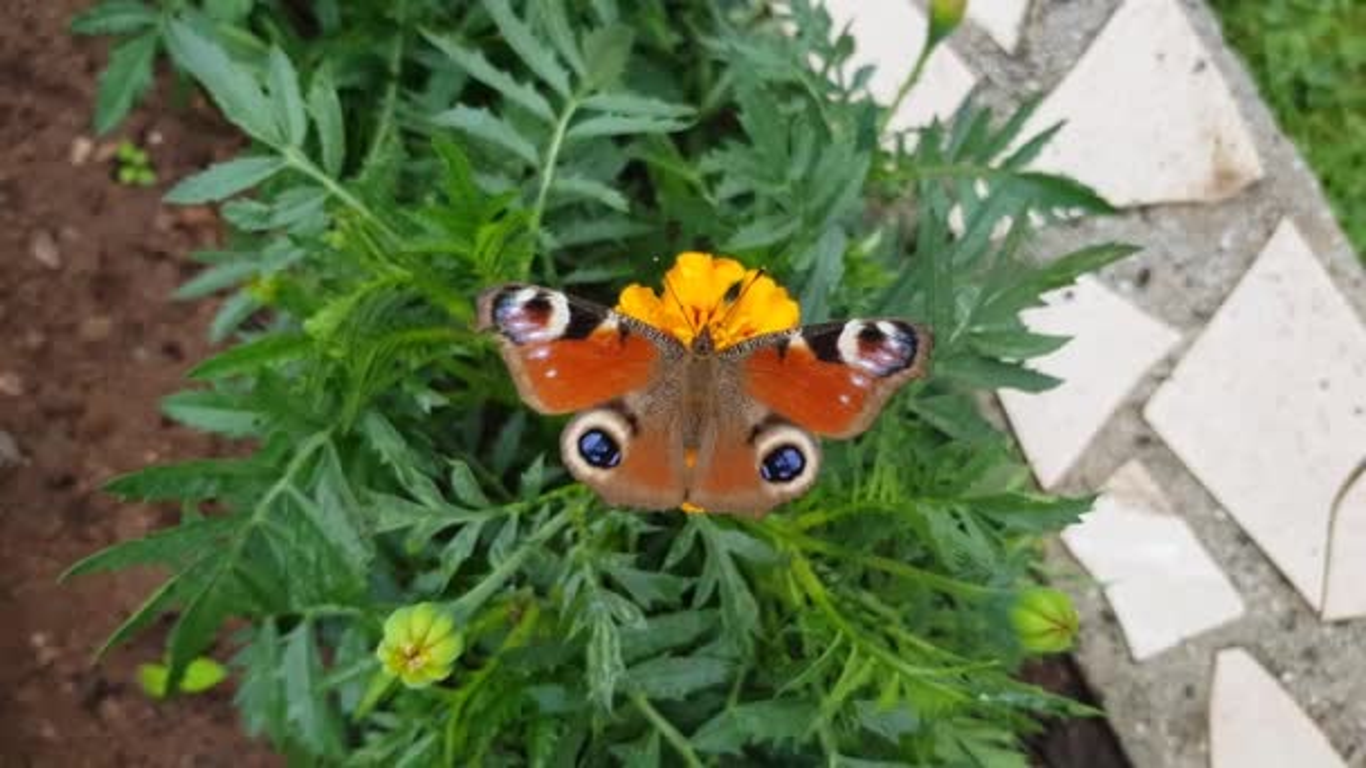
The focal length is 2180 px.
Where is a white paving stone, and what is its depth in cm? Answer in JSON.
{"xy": [1081, 373], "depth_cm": 39.4}
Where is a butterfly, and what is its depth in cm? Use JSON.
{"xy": [697, 396], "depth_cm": 27.0}
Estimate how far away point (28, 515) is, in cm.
38.2
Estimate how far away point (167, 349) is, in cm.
39.0
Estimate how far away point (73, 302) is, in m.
0.388
